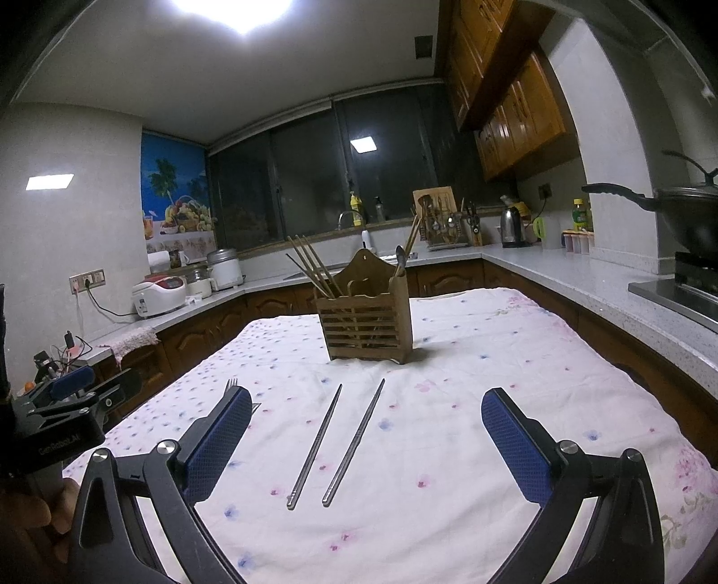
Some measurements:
Suppose the image is mirrored across its horizontal midline. Is the kettle then left or right of centre?
a. right
b. left
Answer:
a
If an object at the centre and the kettle were listed from left to right, would the kettle be listed after or before the centre object?
a. after
b. before
Answer:
a
